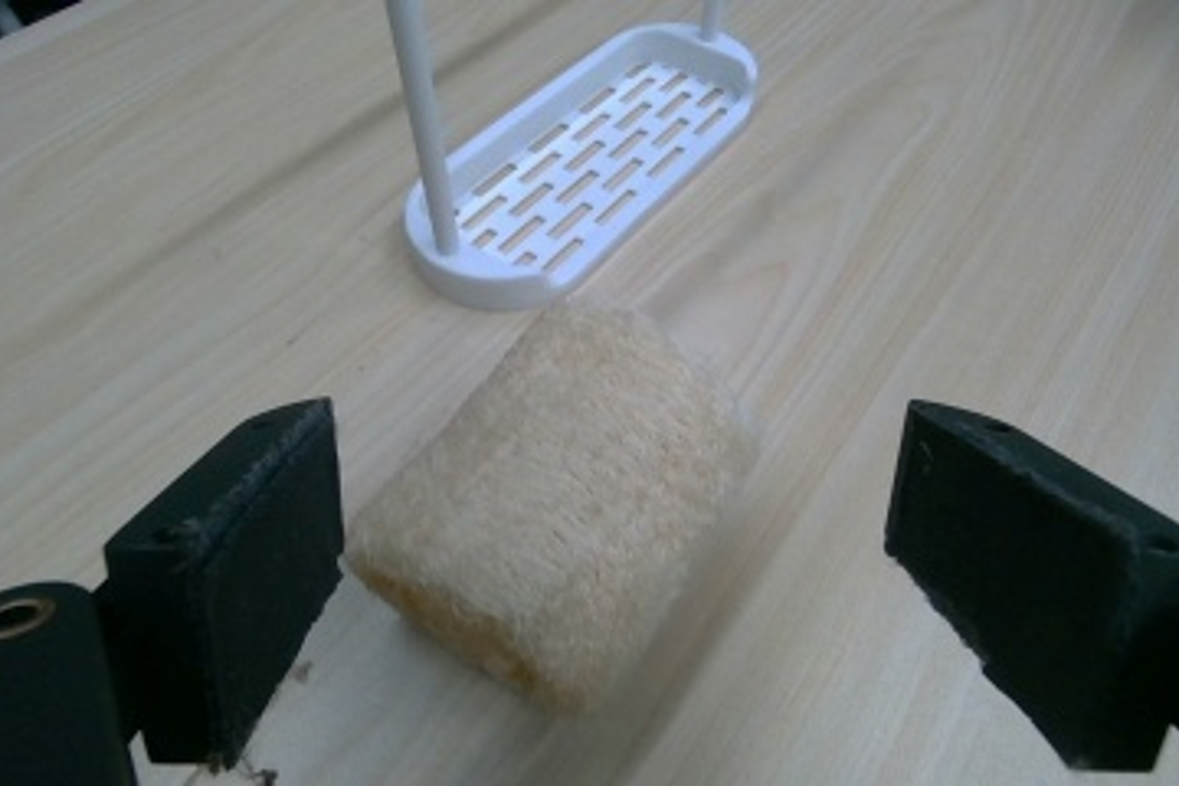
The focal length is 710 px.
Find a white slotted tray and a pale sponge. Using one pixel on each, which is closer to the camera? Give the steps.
White slotted tray: pixel (581, 162), depth ≈ 27.1 cm
Pale sponge: pixel (522, 538), depth ≈ 12.8 cm
Depths: 12.8 < 27.1
Closer: pale sponge
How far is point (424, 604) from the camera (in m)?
0.133
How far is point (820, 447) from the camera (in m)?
0.205
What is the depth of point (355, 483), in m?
0.201
